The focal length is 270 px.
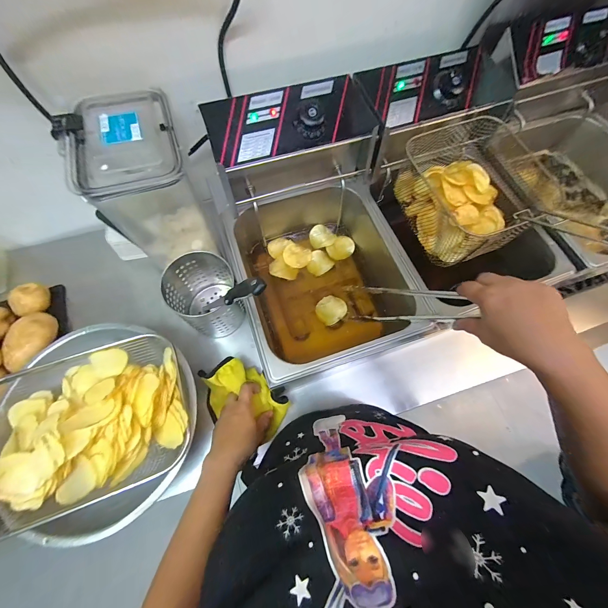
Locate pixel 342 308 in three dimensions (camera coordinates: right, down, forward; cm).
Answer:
(7.2, 0.9, 52.1)

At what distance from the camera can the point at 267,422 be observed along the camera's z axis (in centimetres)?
47.2

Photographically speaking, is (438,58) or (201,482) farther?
(438,58)

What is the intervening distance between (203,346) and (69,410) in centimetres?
21.7

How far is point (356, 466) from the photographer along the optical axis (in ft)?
0.76

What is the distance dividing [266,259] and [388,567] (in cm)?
49.4

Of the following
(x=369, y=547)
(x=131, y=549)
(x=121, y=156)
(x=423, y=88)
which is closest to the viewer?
(x=369, y=547)

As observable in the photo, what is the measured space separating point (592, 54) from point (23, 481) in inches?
43.66

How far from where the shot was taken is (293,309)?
560 millimetres

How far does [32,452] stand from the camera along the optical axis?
1.231 feet

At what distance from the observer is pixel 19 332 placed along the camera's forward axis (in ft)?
1.63

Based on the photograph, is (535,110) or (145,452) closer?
(145,452)

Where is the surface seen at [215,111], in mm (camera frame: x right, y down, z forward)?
(-131, -285, 406)

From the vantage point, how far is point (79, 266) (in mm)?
800

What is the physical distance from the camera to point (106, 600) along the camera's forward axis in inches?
25.66

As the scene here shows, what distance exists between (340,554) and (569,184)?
0.82m

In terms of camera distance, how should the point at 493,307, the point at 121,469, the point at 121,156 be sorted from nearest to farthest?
the point at 493,307
the point at 121,156
the point at 121,469

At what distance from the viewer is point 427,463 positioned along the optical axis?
0.23 metres

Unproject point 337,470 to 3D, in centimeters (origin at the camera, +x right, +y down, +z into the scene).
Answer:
(2.8, 13.9, 23.0)

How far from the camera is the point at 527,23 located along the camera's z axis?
44.3 centimetres

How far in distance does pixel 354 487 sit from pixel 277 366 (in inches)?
7.57

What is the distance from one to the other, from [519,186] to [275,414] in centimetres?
60.6

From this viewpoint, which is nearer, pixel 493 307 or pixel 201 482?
pixel 493 307
